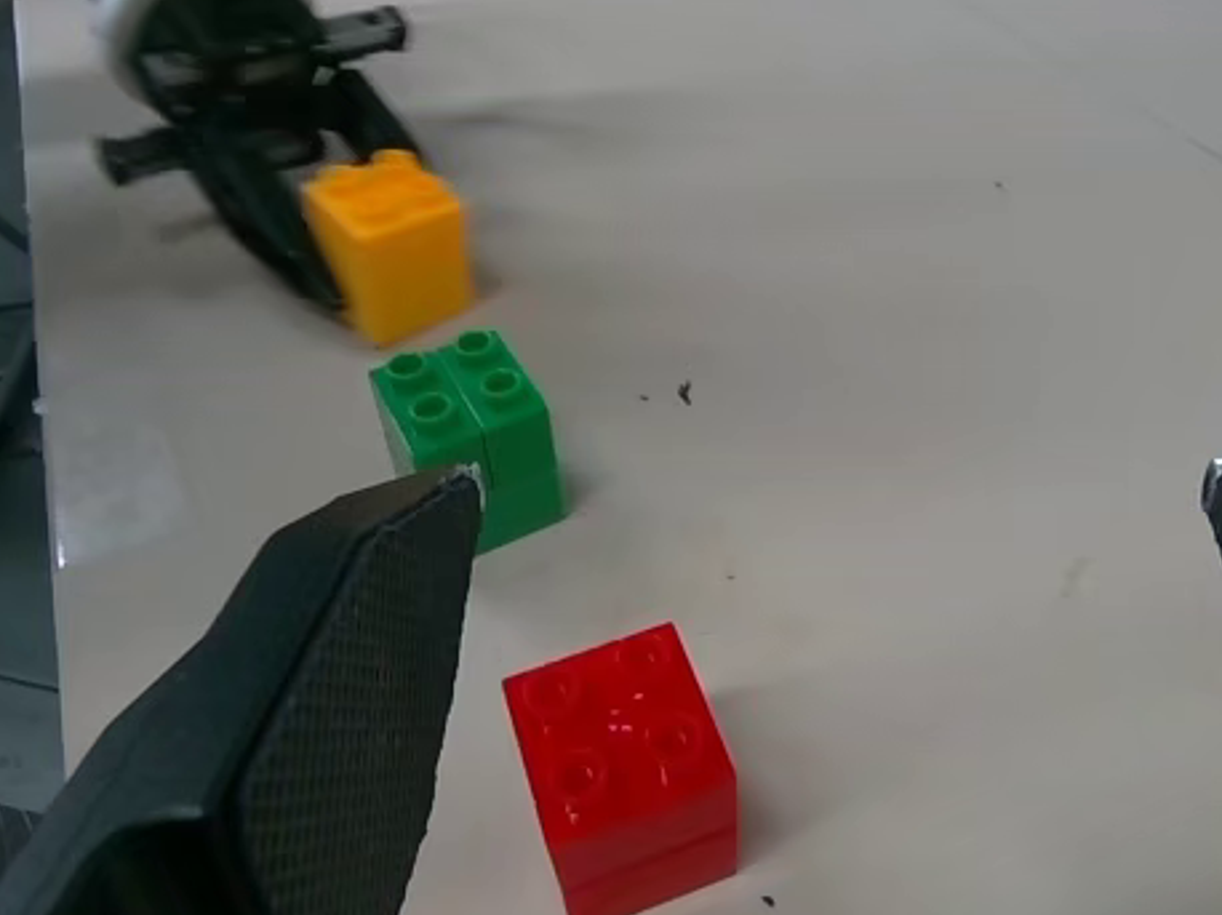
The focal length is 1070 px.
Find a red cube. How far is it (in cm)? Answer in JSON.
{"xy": [620, 769], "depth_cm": 16.1}
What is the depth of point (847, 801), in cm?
19.2
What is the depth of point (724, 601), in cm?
22.6
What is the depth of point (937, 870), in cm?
18.2
